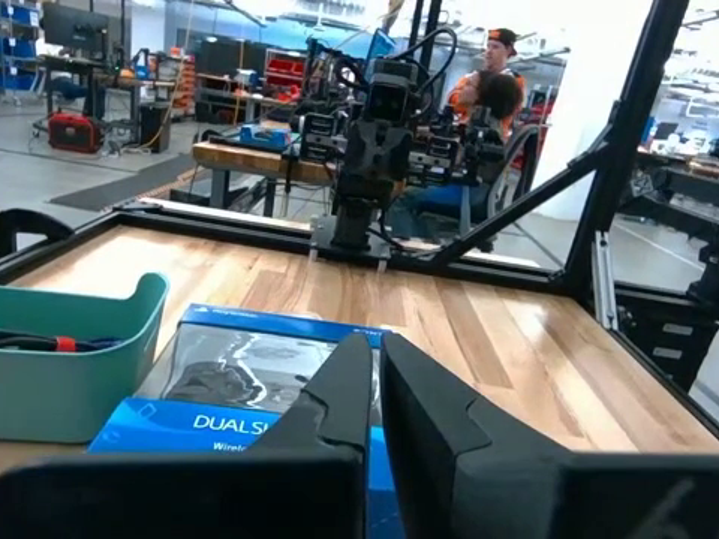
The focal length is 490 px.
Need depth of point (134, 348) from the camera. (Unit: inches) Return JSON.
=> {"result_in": 12.1}
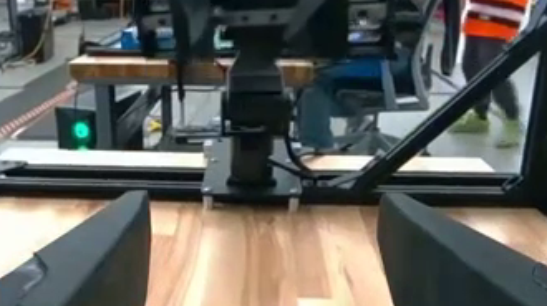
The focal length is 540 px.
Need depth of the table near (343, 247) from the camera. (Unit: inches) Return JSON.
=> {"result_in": 23.5}
